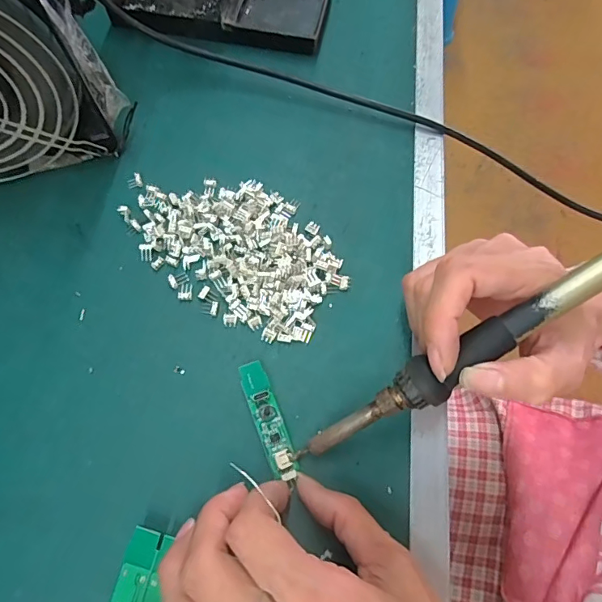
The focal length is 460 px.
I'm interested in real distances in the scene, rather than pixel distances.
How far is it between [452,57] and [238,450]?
144.6 centimetres

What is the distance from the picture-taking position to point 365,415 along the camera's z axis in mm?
222

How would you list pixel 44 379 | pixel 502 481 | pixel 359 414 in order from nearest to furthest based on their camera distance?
pixel 359 414 < pixel 44 379 < pixel 502 481

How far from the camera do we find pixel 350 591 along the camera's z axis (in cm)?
16.1

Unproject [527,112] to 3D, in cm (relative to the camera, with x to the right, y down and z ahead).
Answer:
(65.7, -54.8, 130.9)

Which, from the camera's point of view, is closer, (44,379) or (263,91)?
(44,379)

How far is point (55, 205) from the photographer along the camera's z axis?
0.948 ft

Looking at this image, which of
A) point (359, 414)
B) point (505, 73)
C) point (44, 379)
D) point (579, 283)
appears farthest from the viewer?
point (505, 73)

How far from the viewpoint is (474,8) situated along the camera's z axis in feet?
4.608

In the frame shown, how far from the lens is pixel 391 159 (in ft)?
0.988

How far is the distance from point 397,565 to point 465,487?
21.6cm

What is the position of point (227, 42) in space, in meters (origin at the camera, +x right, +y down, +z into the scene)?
(-0.055, -0.193, 0.332)

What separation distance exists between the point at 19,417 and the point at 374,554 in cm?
19.1

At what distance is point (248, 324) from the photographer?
26.1 cm

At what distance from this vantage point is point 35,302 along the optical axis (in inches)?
10.60

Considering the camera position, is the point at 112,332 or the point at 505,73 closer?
the point at 112,332

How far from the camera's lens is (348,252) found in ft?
0.910

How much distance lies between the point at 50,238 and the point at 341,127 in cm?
20.2

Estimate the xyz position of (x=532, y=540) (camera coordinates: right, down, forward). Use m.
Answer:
(0.166, 0.171, 0.340)

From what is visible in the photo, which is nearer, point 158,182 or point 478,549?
point 158,182

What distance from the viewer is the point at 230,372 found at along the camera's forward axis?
255 millimetres

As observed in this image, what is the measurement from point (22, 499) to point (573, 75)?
1655mm

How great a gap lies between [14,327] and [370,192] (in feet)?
0.745
